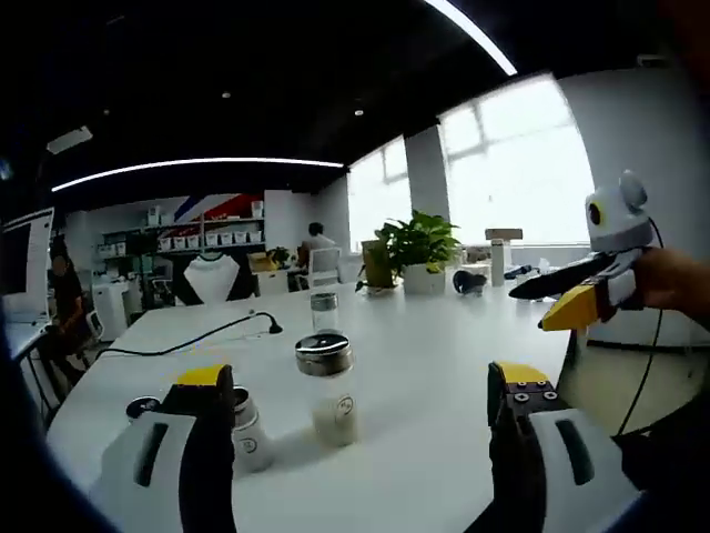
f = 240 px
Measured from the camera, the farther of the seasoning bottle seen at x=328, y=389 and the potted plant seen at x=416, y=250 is the potted plant.
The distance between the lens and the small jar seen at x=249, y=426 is 149 millimeters.
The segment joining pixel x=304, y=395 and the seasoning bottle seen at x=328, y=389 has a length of 144 millimeters.
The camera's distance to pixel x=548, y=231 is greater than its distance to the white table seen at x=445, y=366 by 1324 millimeters.
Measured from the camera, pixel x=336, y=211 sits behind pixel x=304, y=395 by 4607 millimeters.
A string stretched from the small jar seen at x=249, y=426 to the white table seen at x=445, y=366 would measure 320 millimeters.
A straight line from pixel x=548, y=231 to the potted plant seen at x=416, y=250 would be 1705 millimeters long.
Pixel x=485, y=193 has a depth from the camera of 2227 millimeters.
